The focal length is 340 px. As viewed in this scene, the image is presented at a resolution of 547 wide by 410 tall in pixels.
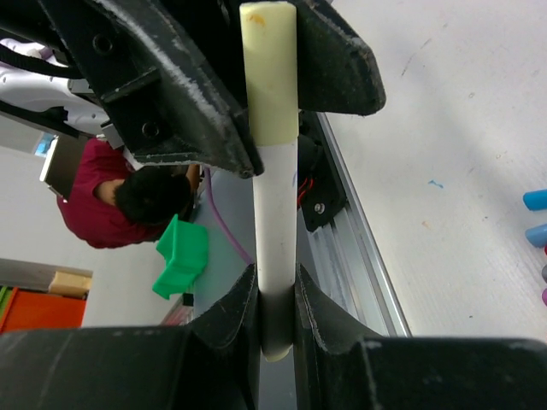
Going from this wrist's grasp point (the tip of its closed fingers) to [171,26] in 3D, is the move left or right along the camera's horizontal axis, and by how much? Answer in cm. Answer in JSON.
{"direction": "left", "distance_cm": 2.5}

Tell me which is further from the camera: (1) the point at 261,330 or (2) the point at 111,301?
(2) the point at 111,301

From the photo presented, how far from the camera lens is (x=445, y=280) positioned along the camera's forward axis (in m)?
0.266

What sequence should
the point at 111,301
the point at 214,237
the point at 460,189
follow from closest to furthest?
1. the point at 460,189
2. the point at 214,237
3. the point at 111,301

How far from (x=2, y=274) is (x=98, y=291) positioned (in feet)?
1.627

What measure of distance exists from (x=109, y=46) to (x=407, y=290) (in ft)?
0.921

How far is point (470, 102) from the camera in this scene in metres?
0.283

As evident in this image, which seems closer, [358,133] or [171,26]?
[171,26]

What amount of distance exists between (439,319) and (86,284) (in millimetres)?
2021

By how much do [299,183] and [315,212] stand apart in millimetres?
51

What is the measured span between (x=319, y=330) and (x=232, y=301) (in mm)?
30

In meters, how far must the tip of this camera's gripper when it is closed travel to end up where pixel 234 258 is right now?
0.492

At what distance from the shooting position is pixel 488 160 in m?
0.258

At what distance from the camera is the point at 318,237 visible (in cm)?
41.9

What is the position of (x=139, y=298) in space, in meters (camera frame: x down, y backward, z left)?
(0.519, -1.966, 0.827)

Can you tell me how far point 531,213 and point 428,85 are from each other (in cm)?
16.3

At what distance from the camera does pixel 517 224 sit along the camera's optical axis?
229 mm

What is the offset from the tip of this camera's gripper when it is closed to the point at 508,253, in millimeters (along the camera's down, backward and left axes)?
(12, -81, -160)

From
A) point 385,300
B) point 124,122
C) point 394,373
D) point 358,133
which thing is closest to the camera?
point 394,373

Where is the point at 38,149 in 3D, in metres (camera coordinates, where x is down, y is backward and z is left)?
(-0.373, -2.047, 1.488)

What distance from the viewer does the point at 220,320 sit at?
7.9 cm

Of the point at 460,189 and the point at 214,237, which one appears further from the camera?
the point at 214,237

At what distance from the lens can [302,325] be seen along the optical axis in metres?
0.077

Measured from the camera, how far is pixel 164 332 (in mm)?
34

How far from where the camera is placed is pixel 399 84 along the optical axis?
36.1 centimetres

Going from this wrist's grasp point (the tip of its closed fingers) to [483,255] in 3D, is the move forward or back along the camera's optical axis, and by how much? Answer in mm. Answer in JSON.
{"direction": "forward", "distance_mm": 95}

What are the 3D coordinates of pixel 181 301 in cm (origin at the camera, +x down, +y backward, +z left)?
(20.5, -75.7, 22.3)
